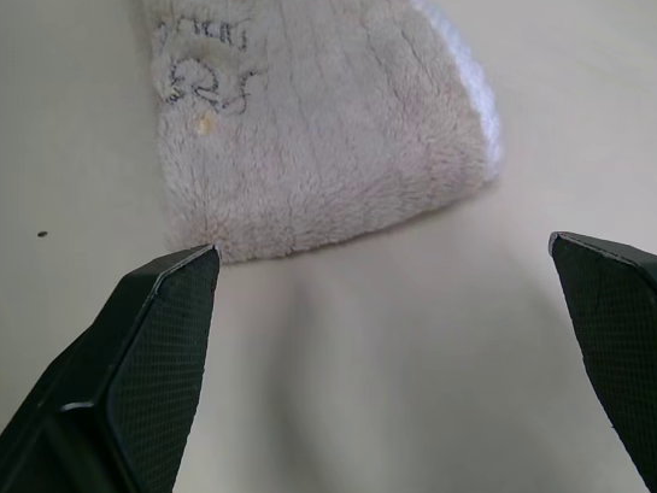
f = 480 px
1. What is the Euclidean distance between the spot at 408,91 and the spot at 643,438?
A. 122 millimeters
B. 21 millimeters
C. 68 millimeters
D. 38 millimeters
A
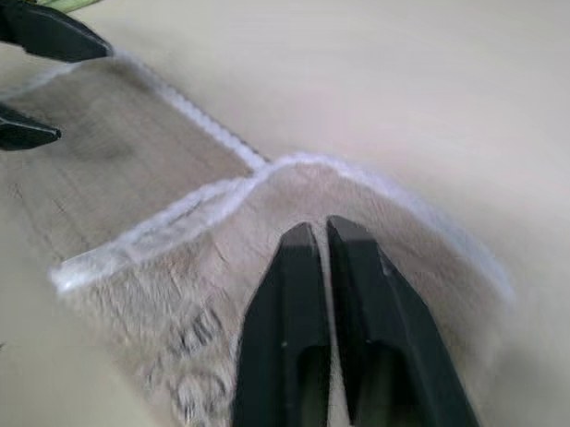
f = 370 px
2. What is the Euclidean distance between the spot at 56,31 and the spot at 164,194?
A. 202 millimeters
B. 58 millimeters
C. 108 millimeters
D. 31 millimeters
C
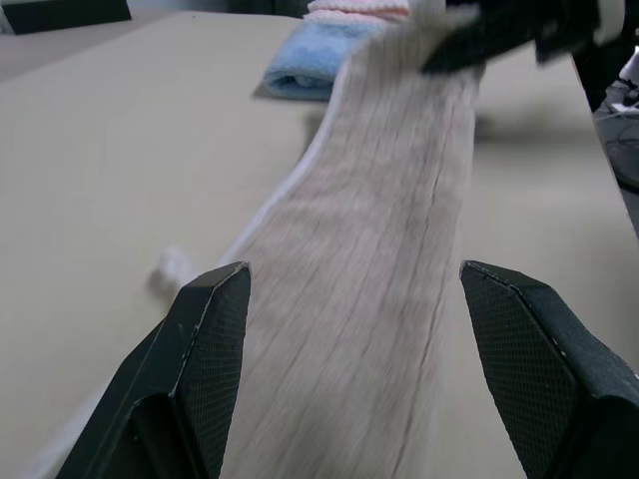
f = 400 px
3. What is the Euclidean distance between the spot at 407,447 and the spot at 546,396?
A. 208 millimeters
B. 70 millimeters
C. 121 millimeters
B
